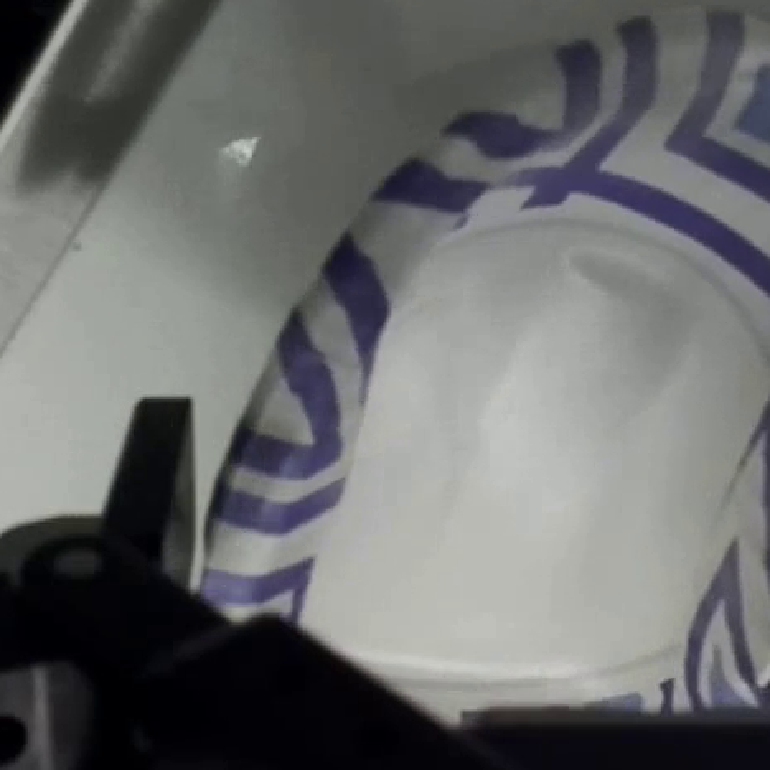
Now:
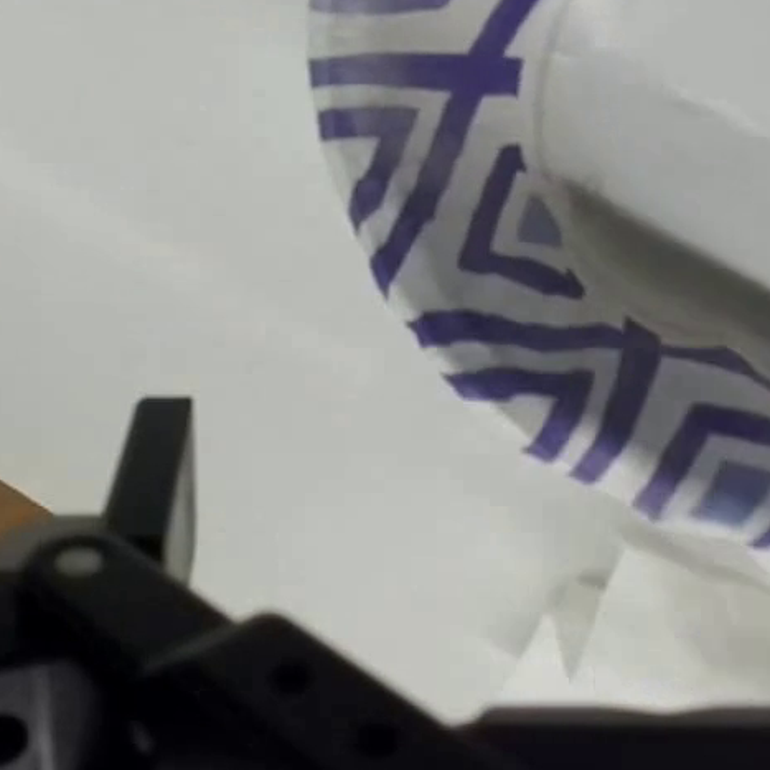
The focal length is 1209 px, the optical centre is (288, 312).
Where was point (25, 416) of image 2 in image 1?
out of view
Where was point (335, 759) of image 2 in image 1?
on the gripper
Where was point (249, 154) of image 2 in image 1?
hidden
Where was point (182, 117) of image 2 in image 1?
hidden
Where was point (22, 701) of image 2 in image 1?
on the gripper
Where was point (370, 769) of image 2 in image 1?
on the gripper
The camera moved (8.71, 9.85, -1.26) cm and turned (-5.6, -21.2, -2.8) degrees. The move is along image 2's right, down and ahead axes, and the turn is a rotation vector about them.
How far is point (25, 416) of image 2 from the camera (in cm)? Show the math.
In image 1: out of view, so can't triangulate
Depth by eye ≈ 32.2 cm
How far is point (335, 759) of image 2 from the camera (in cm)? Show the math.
In image 1: it moves with the camera, so can't triangulate
Depth by eye ≈ 8.2 cm
